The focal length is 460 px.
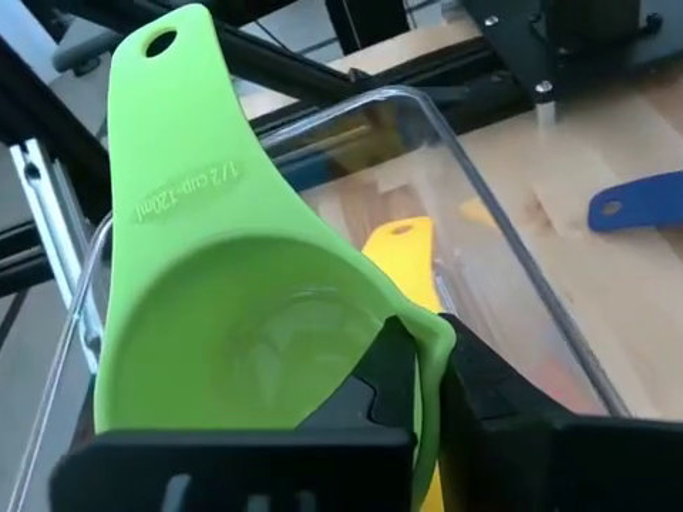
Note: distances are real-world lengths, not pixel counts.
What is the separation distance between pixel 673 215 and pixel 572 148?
82 mm

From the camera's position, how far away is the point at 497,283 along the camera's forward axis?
0.241 meters

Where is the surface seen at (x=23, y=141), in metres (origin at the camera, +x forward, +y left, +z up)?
(0.302, 0.201, 0.072)

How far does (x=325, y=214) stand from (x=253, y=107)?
17.1 cm

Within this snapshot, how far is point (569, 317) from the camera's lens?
21.3 cm

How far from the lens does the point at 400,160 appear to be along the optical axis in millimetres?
333

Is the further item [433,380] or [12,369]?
[12,369]

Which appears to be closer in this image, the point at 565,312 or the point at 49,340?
the point at 565,312

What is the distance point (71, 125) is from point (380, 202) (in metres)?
0.210

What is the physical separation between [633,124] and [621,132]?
0.010 m

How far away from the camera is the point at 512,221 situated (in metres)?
0.263

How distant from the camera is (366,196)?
0.321 metres

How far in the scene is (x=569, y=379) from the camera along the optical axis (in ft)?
0.647

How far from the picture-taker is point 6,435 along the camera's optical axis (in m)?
1.417

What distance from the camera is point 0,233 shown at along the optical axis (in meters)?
0.431

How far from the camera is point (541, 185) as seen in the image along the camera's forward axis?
271 mm

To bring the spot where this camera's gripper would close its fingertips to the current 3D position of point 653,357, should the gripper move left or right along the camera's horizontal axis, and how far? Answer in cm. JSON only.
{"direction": "right", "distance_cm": 11.7}

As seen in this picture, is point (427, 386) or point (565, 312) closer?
point (427, 386)

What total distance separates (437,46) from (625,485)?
429 millimetres

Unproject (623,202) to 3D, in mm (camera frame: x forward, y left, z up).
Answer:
(234, -148, 28)

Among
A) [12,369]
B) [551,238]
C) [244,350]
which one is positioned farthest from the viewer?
[12,369]

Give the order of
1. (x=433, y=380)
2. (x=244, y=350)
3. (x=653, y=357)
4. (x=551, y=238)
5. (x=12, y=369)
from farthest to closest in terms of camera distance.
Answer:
1. (x=12, y=369)
2. (x=551, y=238)
3. (x=653, y=357)
4. (x=244, y=350)
5. (x=433, y=380)

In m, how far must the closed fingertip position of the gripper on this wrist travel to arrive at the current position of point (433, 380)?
0.028

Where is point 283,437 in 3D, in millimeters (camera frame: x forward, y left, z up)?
(35, 4, -14)

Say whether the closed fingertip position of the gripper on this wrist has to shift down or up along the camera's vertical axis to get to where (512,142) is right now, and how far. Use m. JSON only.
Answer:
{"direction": "up", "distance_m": 0.094}

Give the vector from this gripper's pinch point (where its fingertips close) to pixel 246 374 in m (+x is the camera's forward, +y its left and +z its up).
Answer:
(0.020, 0.042, -0.014)

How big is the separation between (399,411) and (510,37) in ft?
1.121
